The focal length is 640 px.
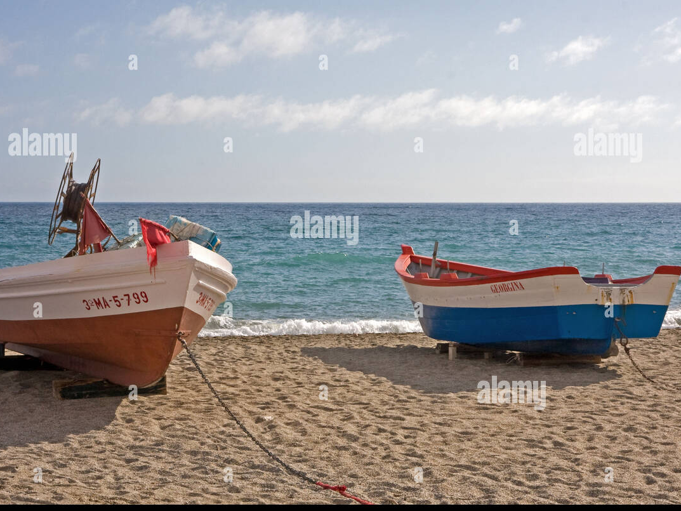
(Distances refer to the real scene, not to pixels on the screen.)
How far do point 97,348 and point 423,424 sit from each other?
3.73 m

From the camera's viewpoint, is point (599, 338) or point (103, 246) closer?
point (103, 246)

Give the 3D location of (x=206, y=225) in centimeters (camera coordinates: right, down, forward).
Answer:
(-1036, -235, 4904)

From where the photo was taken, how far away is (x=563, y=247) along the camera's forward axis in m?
35.6

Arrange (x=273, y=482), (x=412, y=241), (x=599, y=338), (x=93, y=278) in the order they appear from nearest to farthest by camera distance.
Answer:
(x=273, y=482)
(x=93, y=278)
(x=599, y=338)
(x=412, y=241)

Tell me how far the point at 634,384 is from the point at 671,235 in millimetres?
39093

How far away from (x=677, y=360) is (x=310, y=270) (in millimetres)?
14818

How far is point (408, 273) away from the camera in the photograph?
37.6 feet

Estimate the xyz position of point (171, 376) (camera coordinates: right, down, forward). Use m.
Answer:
(-2.35, 1.67, 8.76)

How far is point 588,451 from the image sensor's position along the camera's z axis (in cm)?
574

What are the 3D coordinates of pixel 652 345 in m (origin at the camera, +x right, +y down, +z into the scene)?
(5.55, 1.61, 11.49)

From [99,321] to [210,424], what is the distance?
1.67 metres

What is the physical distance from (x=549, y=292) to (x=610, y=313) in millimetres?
874

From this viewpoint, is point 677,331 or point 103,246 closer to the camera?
point 103,246

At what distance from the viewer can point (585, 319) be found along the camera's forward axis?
28.9 ft

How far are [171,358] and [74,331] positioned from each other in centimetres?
114

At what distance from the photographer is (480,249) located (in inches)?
1373

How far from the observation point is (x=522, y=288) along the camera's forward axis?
9.04m

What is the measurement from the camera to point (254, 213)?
7659 centimetres

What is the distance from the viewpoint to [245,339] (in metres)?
12.2

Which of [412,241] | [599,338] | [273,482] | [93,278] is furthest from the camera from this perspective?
[412,241]

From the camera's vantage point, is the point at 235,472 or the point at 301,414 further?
the point at 301,414

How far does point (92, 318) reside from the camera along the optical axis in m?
6.91
